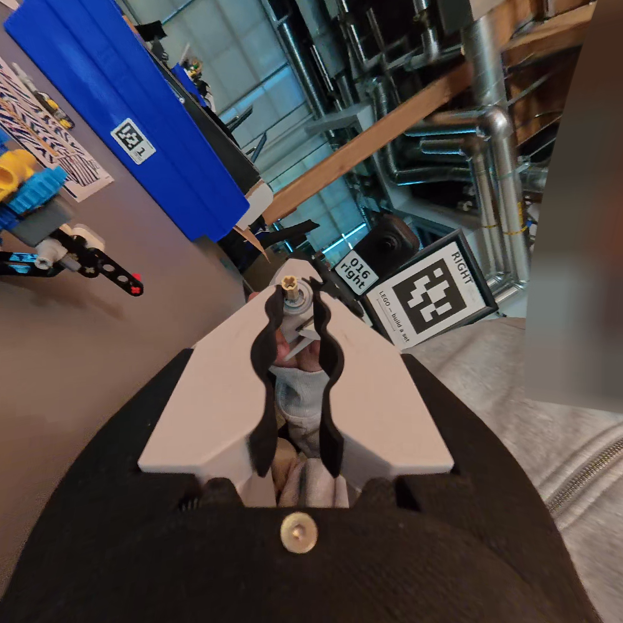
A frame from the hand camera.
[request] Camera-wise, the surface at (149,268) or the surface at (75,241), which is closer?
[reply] The surface at (75,241)
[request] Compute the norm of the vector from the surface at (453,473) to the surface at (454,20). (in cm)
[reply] 309.2 cm
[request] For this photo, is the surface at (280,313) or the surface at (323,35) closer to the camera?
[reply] The surface at (280,313)
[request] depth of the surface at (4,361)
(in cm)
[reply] 11.5 cm
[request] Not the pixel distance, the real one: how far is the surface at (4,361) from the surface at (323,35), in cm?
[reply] 575.9 cm
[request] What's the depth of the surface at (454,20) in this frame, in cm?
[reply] 221.4 cm
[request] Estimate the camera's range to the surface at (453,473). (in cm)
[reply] 6.3 cm
